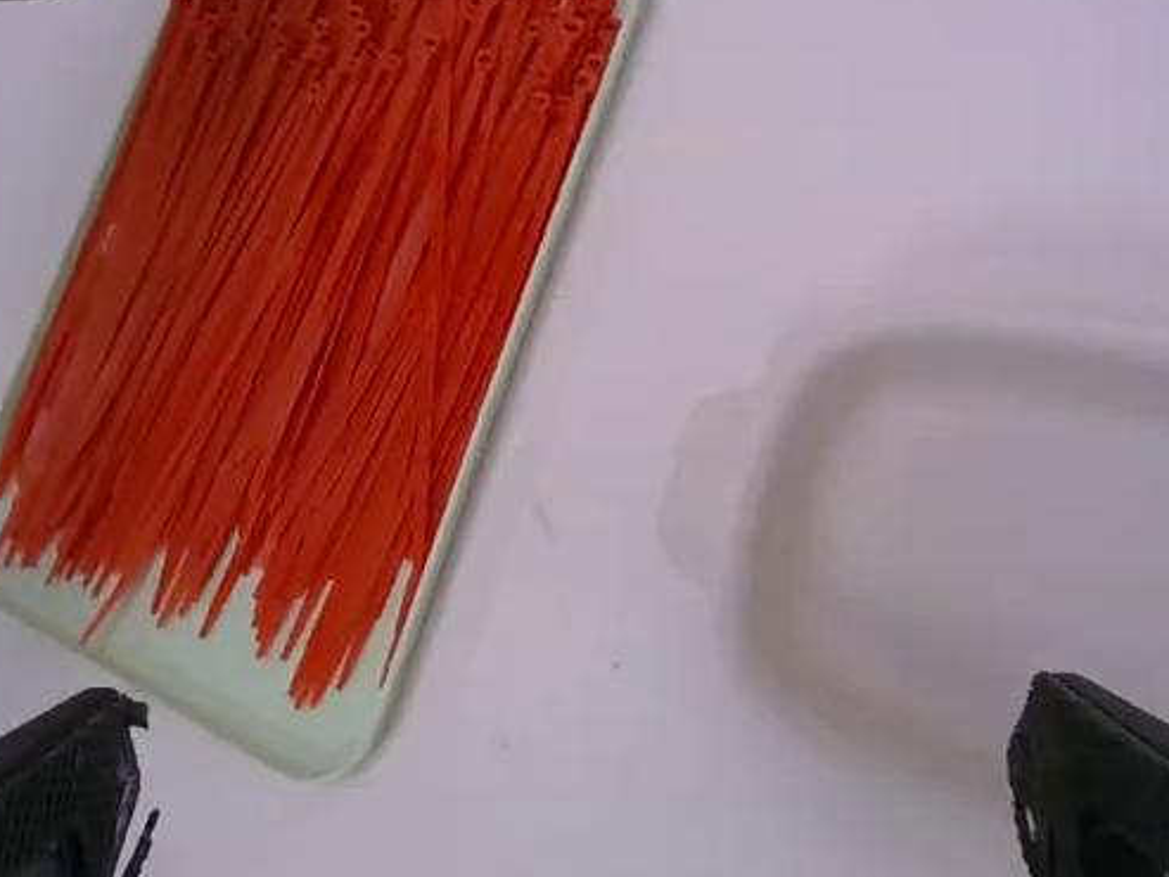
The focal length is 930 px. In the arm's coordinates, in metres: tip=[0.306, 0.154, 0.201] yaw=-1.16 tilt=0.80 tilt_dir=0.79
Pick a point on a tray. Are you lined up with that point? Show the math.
Tray: pixel (328, 747)
Spot straight below the gripper: (837, 679)
Offset right in the image ≈ -0.197 m
Offset up in the image ≈ -0.027 m
Image right, in the arm's axes = (cos(yaw), sin(yaw)) = (cos(-1.16), sin(-1.16)) = (0.399, -0.917)
Image up, in the arm's axes = (-sin(yaw), cos(yaw)) = (0.917, 0.399)
Move = offset right × image right + offset up × image up = -0.197 × (0.399, -0.917) + (-0.027) × (0.917, 0.399) = (-0.103, 0.170) m
New position = tip + move = (0.306, 0.154) + (-0.103, 0.170) = (0.203, 0.324) m
Length of the move = √((-0.103)² + 0.170²) = 0.199 m
Lined up (within 0.02 m)? 0.199 ≥ 0.02, so no
